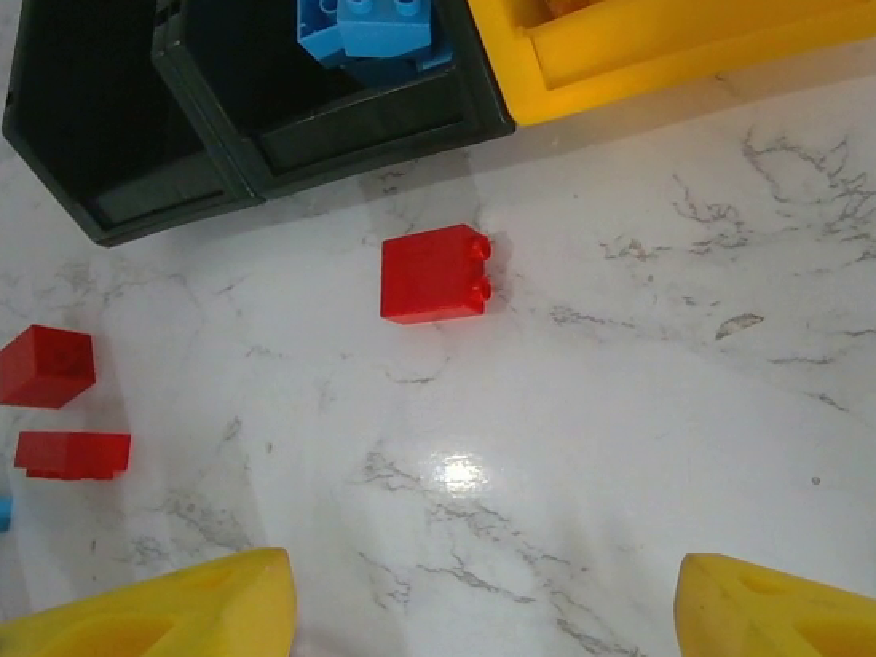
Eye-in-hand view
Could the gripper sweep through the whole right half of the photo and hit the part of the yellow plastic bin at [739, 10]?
Yes

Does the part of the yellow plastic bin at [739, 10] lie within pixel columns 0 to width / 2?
No

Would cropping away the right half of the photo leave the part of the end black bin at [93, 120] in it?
Yes

